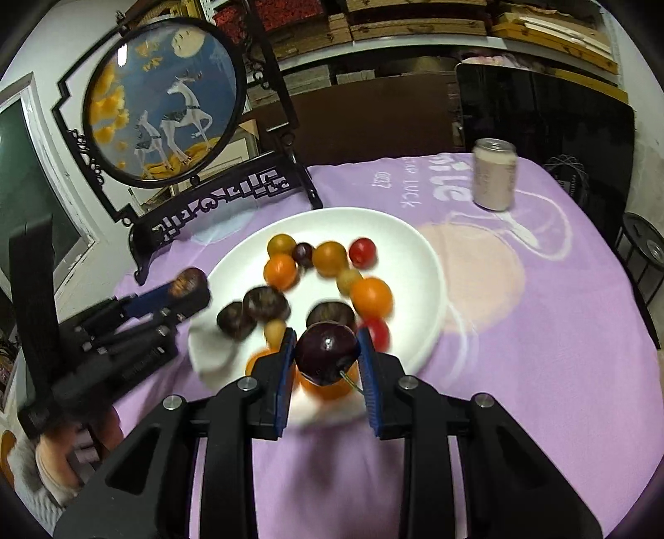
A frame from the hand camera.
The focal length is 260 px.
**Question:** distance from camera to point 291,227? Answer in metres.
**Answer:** about 0.329 m

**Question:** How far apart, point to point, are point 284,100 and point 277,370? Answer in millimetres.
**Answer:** about 395 mm

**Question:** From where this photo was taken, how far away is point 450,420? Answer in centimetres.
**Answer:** about 6.3 cm

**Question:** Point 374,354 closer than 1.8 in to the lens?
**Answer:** no

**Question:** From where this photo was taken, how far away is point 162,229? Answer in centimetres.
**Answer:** about 43.2 cm

